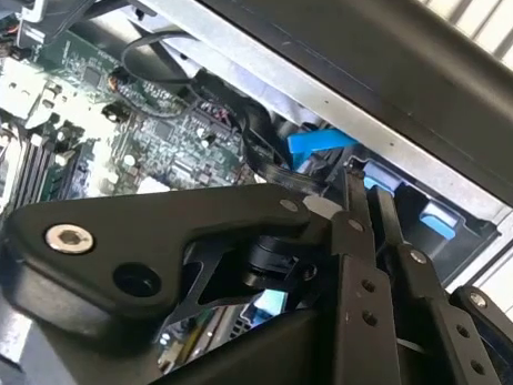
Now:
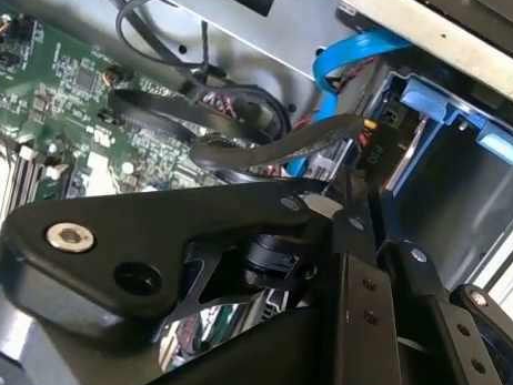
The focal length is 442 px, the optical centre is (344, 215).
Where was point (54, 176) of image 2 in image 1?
[62, 163]
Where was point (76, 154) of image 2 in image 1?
[82, 141]
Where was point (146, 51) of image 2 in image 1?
[148, 54]
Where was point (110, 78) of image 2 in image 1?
[115, 82]
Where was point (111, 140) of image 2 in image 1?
[115, 133]
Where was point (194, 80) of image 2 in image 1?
[192, 90]
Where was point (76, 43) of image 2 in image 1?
[83, 43]
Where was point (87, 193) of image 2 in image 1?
[91, 180]
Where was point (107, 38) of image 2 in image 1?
[111, 37]
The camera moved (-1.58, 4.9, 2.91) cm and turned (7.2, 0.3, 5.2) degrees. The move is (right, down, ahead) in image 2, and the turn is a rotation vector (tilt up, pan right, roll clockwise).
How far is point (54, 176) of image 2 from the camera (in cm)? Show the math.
Same point in image 1: (62, 163)
Lens distortion: small
Corrected for the turn = (62, 163) rotated by (-7.2, -0.3, -5.2) degrees = (59, 244)
Shift in y = 244 - 176 = 68 px
Pixels from centre = 244 - 215 = 29 px
Depth = (focal length × move down - pixels from centre × move ahead) / shift = (442 × 4.9 - 29 × 2.91) / 68 = (2165.8 - 84.39) / 68 = 2081.41 / 68 = 30.6 cm
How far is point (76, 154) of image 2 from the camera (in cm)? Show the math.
Same point in image 1: (82, 141)
Lens distortion: small
Corrected for the turn = (82, 141) rotated by (-7.2, -0.3, -5.2) degrees = (78, 221)
Shift in y = 221 - 154 = 67 px
Pixels from centre = 221 - 215 = 6 px
Depth = (focal length × move down - pixels from centre × move ahead) / shift = (442 × 4.9 - 6 × 2.91) / 67 = (2165.8 - 17.46) / 67 = 2148.34 / 67 = 32.1 cm
